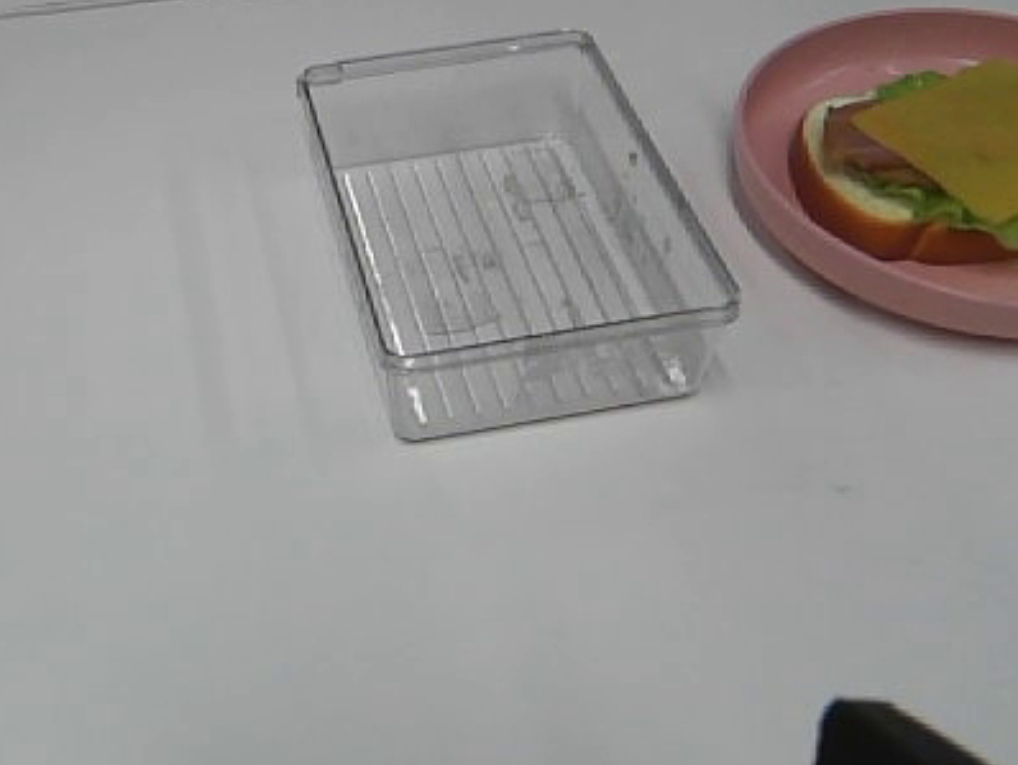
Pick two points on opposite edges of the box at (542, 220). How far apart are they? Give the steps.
Real size ≈ 13.5 cm
Edge pixels: (349, 267), (675, 189)
Size in pixels = √((675 − 349)² + (267 − 189)²) = 335 px
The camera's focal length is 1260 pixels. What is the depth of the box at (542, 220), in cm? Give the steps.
Depth = focal length × real size ÷ size in pixels = 1260 × 13.5 ÷ 335 = 50.8 cm
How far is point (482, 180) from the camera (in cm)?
58.0
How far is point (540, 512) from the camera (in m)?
0.453
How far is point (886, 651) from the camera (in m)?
0.414
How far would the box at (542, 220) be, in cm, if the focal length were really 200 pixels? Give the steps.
Depth = focal length × real size ÷ size in pixels = 200 × 13.5 ÷ 335 = 8.1 cm
